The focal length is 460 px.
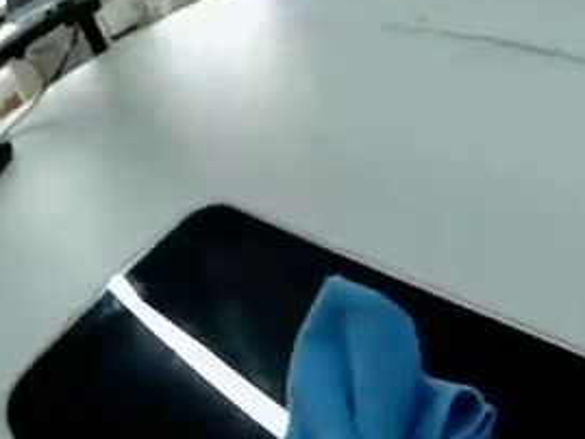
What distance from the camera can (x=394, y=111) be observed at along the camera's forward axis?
0.914 feet

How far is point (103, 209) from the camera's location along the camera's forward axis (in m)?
0.283

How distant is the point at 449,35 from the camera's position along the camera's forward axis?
0.361m

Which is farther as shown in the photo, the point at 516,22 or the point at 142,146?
the point at 516,22

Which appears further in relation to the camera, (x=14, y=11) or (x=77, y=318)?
(x=14, y=11)

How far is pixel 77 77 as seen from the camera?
597 mm

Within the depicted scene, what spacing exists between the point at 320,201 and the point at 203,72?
0.258m

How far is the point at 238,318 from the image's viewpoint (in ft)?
0.596

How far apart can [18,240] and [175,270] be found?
0.541 feet

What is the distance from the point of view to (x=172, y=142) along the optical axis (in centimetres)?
32.7

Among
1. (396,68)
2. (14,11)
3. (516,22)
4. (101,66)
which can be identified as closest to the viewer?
(396,68)

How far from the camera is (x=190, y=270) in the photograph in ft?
0.689

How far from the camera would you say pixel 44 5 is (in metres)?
0.659

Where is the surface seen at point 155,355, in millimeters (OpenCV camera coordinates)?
(-57, 55, 178)

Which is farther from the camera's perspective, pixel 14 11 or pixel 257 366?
pixel 14 11

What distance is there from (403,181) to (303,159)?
0.063 m

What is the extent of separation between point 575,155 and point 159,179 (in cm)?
24.7

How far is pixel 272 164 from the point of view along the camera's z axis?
266mm

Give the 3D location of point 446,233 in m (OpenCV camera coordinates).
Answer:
(0.067, 0.006, 0.192)

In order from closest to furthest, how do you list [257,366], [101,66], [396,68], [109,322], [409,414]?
[409,414]
[257,366]
[109,322]
[396,68]
[101,66]

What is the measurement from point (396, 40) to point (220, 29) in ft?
0.855

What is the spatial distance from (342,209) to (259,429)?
114 millimetres

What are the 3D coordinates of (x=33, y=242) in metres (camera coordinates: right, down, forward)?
(-0.180, 0.012, 0.283)
